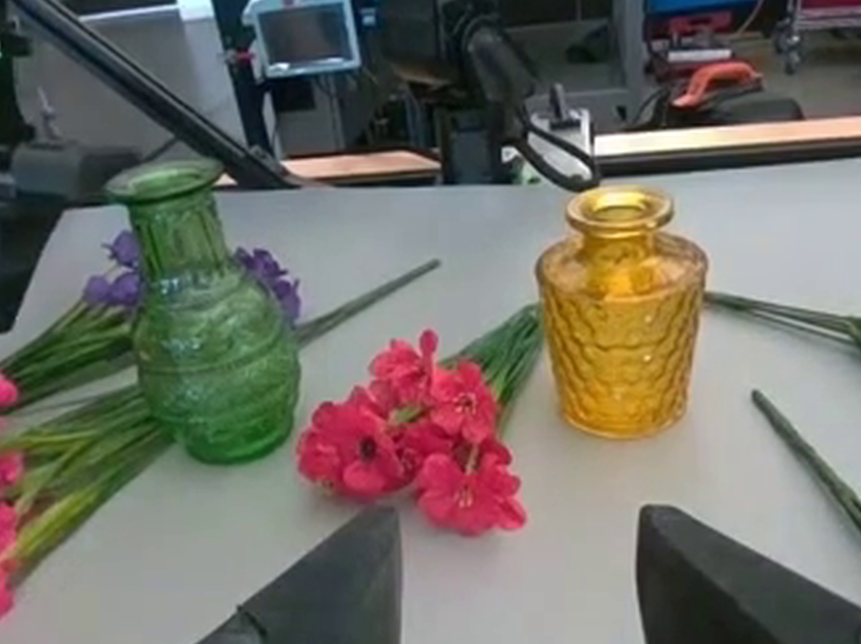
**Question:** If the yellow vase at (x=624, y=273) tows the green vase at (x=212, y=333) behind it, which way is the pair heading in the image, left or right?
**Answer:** Right

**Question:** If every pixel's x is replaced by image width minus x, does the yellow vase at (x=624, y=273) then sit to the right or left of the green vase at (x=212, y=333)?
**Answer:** Left

